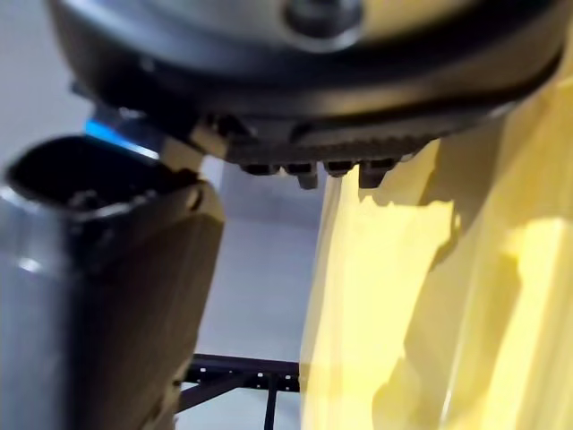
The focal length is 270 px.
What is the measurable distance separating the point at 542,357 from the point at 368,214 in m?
0.122

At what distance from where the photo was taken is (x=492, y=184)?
0.079 metres

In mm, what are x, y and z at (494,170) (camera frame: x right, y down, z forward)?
(59, -15, 79)

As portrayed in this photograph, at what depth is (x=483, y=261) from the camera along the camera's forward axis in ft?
0.260

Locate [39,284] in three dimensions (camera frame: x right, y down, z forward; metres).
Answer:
(-0.037, 0.009, 0.039)

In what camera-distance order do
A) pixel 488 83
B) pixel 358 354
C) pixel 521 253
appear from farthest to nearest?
pixel 358 354, pixel 521 253, pixel 488 83

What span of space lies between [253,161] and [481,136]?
73 mm

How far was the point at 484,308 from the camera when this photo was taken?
0.077 meters

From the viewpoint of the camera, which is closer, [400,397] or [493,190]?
[493,190]

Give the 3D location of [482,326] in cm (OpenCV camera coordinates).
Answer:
(5.3, 3.0, 7.6)

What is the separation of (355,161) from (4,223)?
0.082 m

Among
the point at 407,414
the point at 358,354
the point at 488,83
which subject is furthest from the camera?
the point at 358,354

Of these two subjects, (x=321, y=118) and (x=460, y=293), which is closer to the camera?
(x=321, y=118)

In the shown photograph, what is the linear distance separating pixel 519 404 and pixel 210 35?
0.333 ft

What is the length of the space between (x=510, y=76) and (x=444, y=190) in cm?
6.0

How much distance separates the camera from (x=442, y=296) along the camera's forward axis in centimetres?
9.1

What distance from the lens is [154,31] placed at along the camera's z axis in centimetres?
4.2

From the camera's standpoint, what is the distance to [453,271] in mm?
89

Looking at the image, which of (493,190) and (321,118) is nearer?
(321,118)

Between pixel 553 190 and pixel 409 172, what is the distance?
7.0cm

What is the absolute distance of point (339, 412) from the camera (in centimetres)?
18.6

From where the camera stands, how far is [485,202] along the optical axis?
0.081 m

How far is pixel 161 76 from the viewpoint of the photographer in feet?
0.153
